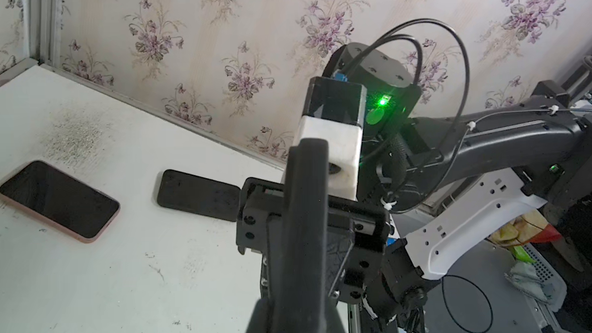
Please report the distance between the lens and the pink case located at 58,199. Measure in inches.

19.6 inches

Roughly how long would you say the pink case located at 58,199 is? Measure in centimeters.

15.2 centimeters

